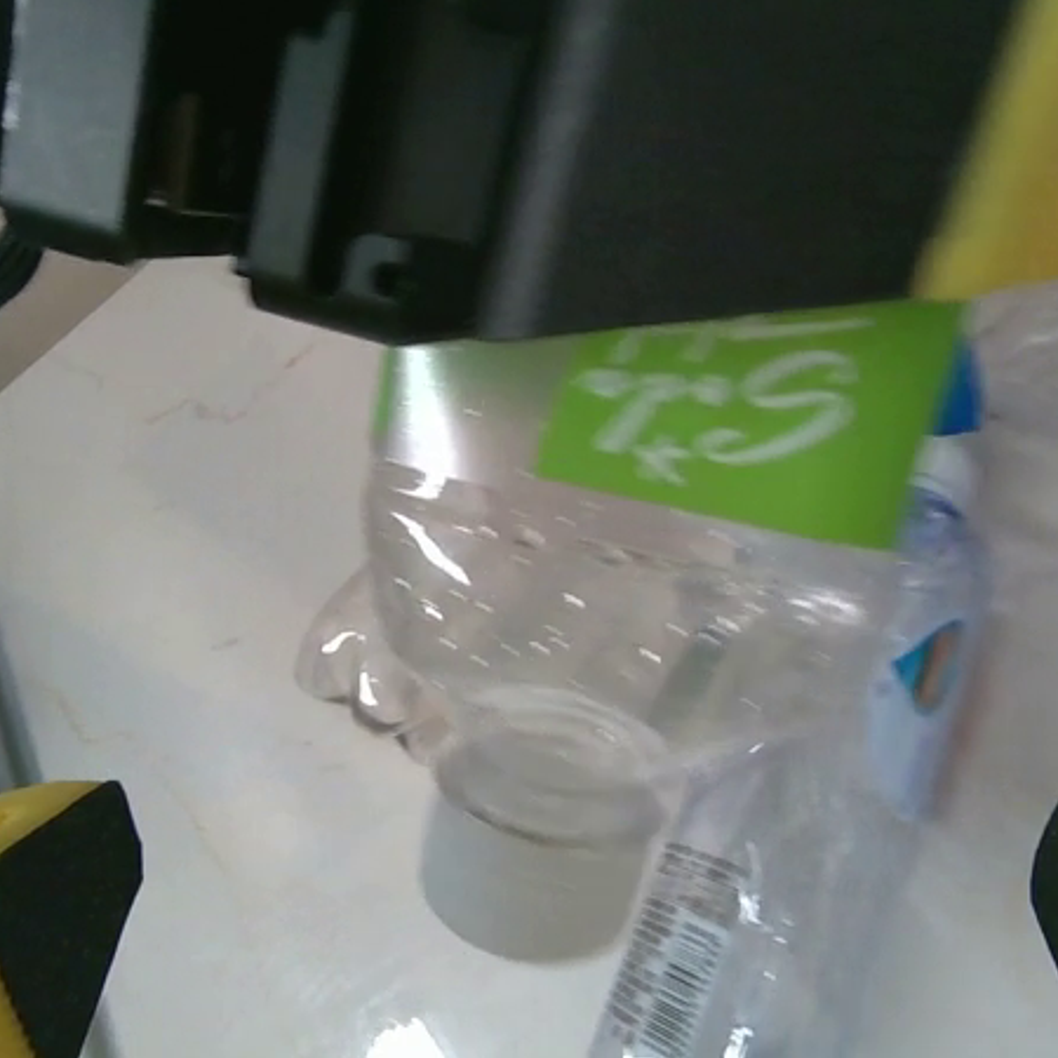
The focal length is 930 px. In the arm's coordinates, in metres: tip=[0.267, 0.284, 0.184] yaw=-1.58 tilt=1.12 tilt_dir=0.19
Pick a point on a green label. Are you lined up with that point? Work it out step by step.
Green label: at (730, 419)
Going straight down, the gripper lands at: (848, 1017)
Gap right in the image: about 0.022 m (as if seen from straight overhead; perspective puts the point's pixel left of the landing spot)
Gap up in the image: about 0.037 m
Image right, in the arm's axes = (cos(yaw), sin(yaw)) = (cos(-1.58), sin(-1.58)) = (-0.009, -1.000)
Image up, in the arm's axes = (-sin(yaw), cos(yaw)) = (1.000, -0.009)
Move = gap right * image right + gap up * image up = 0.022 * (-0.009, -1.000) + 0.037 * (1.000, -0.009) = (0.037, -0.022) m
Target = tip + move = (0.267, 0.284) + (0.037, -0.022) = (0.304, 0.262) m
Length of the move = sqrt(0.037^2 + (-0.022)^2) = 0.043 m
Lined up (within 0.02 m)? 0.043 >= 0.02, so no
